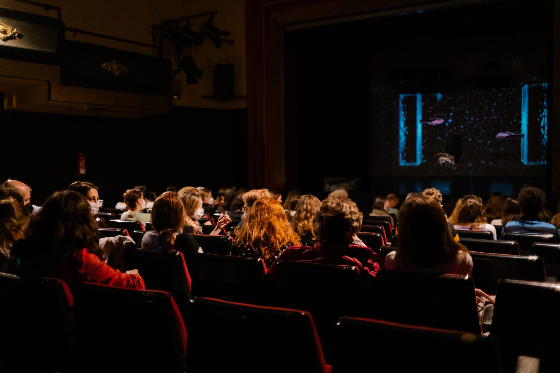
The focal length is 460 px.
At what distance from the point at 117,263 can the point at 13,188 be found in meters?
1.32

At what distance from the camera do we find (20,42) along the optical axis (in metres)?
6.85

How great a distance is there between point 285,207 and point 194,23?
7.02m

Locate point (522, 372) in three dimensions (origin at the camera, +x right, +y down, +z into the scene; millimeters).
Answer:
(830, 639, 1576)

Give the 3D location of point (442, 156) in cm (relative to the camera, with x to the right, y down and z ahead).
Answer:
(395, -73, 1120)

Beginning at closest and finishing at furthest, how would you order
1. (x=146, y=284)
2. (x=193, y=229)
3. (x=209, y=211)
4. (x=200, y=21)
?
(x=146, y=284), (x=193, y=229), (x=209, y=211), (x=200, y=21)

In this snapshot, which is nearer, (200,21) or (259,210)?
(259,210)

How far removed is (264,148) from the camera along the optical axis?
959 cm

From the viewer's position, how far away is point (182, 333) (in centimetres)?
150

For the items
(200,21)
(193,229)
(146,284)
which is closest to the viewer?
(146,284)

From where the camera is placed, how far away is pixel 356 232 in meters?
2.21

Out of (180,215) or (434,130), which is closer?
(180,215)

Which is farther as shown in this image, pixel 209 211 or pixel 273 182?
pixel 273 182

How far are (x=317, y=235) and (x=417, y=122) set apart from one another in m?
9.76

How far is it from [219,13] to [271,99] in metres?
3.15

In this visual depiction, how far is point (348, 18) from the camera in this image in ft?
27.8

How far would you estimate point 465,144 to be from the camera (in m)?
11.0

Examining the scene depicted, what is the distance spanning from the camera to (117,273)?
1919 millimetres

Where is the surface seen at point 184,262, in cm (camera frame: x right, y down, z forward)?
(-50, 40, 242)

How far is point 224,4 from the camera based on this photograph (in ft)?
36.1

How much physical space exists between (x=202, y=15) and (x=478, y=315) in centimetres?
928

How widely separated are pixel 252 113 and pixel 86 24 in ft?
11.9

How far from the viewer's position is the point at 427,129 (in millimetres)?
11266
